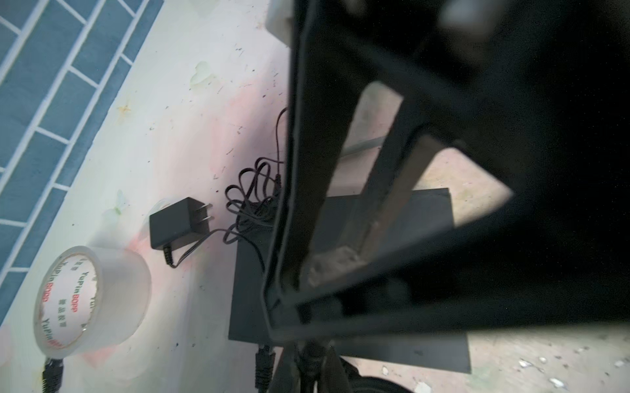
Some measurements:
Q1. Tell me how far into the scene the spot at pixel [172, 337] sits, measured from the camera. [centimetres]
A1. 21.3 cm.

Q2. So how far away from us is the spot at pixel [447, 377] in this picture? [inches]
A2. 5.7 in.

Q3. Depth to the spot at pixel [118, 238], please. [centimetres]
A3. 26.6 cm.

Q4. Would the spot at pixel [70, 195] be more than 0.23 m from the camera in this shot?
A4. Yes.

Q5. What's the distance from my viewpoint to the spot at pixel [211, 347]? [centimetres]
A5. 19.8 cm.

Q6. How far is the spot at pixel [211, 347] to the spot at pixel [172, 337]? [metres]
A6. 0.046 m.

